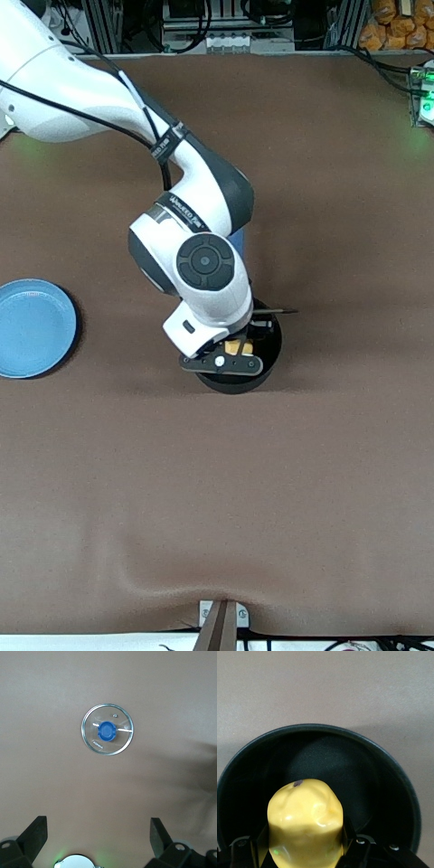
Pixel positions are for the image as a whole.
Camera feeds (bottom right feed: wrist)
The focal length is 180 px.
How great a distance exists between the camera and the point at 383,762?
0.470 feet

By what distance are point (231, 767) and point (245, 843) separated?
58mm

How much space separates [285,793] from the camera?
0.136 metres

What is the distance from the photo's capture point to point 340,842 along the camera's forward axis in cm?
13.9

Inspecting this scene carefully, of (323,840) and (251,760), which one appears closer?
(323,840)

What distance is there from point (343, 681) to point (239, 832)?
0.645ft

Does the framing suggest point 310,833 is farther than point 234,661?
No

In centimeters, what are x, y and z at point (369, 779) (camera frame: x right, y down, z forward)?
(5.2, 2.5, 21.3)

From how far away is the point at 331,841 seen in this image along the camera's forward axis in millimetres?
132

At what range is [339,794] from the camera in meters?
0.219

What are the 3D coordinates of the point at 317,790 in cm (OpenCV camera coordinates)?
(-0.6, 2.4, 13.8)

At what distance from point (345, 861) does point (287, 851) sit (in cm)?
6.2

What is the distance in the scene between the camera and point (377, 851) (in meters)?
0.110

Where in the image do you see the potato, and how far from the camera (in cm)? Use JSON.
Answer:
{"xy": [305, 825], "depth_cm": 12.7}

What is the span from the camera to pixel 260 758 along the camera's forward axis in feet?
0.628

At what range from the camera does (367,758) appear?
205mm

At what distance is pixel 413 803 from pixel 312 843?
8.0 centimetres

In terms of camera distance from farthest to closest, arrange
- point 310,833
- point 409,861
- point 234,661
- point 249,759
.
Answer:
point 234,661 → point 249,759 → point 310,833 → point 409,861
